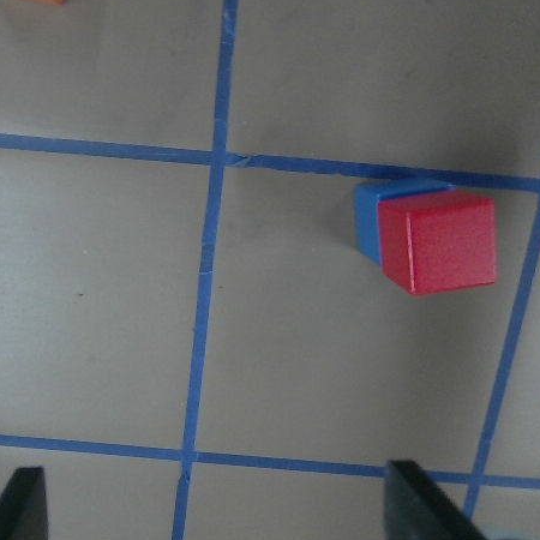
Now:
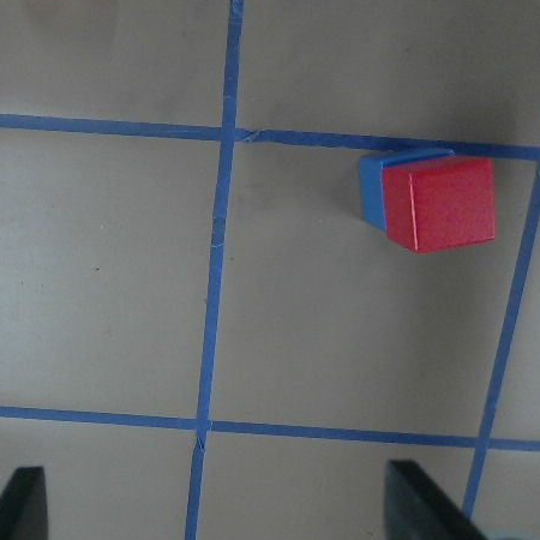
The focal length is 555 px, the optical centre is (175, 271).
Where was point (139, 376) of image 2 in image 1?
[122, 405]
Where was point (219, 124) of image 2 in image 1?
[209, 148]
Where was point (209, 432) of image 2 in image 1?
[195, 463]
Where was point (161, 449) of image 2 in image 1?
[144, 479]
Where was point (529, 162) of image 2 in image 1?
[531, 194]
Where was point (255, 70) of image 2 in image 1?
[247, 92]
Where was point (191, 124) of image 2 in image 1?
[180, 147]
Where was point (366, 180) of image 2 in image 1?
[362, 210]
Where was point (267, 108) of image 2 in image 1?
[259, 132]
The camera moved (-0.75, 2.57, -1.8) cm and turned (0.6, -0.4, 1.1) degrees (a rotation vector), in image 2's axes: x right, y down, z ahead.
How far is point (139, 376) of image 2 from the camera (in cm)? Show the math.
Same point in image 1: (122, 405)
Lens distortion: small
With the camera's turn undone = (122, 405) rotated by (-0.6, 0.4, -1.1) degrees = (128, 412)
Parallax in y = 412 - 376 = 36 px
Pixels from centre = 412 - 271 = 141 px
Depth = (focal length * move down - pixels from centre * move ahead) / parallax = (555 * 2.57 - 141 * (-1.8)) / 36 = (1426.35 - (-253.8)) / 36 = 1680.15 / 36 = 46.7 cm
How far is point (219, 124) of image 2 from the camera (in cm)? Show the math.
Same point in image 1: (209, 148)
Lens distortion: small
With the camera's turn undone = (209, 148) rotated by (-0.6, 0.4, -1.1) degrees = (211, 153)
Parallax in y = 153 - 124 = 29 px
Pixels from centre = 153 - 271 = -118 px
Depth = (focal length * move down - pixels from centre * move ahead) / parallax = (555 * 2.57 - (-118) * (-1.8)) / 29 = (1426.35 - 212.4) / 29 = 1213.95 / 29 = 41.9 cm
